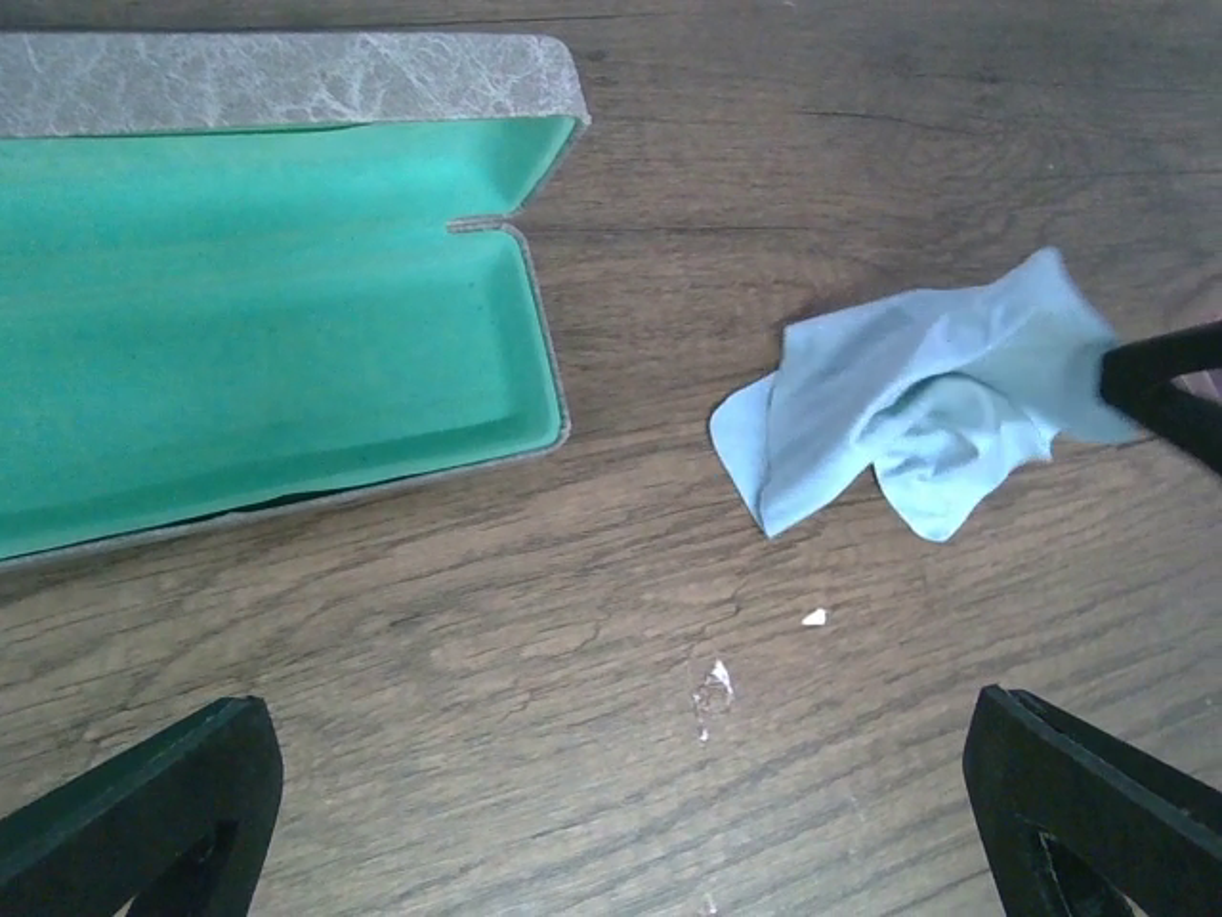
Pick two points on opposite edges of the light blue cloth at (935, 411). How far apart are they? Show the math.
Actual size ≈ 10.8 cm
Endpoints: (730, 473), (1096, 364)
Apparent size = √((1096 − 730)² + (473 − 364)²) = 382 px
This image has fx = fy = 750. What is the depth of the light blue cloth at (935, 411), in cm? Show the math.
Distance = focal length × actual size ÷ apparent size = 750 × 10.8 ÷ 382 = 21.2 cm
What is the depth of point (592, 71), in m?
0.244
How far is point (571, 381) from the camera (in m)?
0.224
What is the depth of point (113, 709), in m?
0.175
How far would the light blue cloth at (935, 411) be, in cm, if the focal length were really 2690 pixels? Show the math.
Distance = focal length × actual size ÷ apparent size = 2690 × 10.8 ÷ 382 = 76.1 cm
